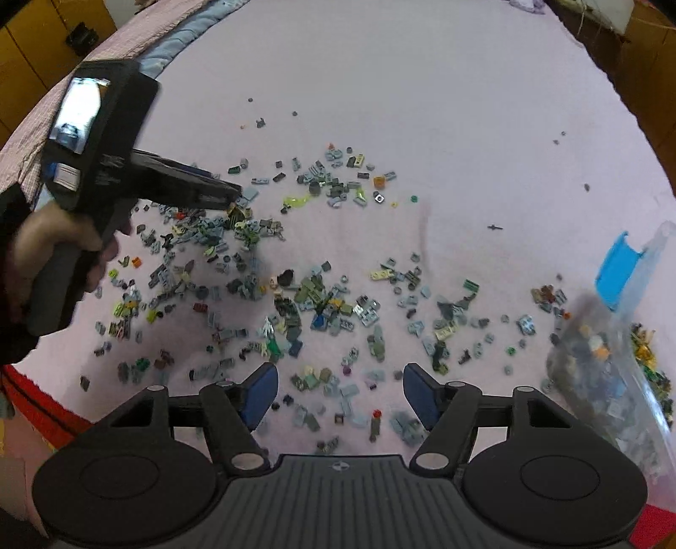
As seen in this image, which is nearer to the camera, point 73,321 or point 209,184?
point 209,184

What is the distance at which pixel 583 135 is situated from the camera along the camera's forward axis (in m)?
0.41

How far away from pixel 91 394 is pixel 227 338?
0.23 metres

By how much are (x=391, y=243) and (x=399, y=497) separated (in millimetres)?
310

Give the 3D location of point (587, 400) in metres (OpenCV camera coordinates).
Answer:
(0.245, 0.106, 0.233)

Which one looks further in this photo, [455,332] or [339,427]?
[455,332]

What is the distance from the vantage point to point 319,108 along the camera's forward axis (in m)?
0.43

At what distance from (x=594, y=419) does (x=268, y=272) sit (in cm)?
39.0

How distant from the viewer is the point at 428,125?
408 millimetres

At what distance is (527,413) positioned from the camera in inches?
2.74

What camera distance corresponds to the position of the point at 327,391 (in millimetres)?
291

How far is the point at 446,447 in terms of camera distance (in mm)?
61

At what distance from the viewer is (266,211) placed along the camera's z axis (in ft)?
1.21

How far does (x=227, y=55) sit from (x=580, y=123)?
0.81m

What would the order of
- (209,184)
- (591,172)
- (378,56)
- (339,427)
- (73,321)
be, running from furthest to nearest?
(378,56) > (591,172) > (73,321) > (339,427) > (209,184)

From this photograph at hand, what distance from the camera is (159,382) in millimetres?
302

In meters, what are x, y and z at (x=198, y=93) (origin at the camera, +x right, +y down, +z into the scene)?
(-0.301, -0.420, 0.506)
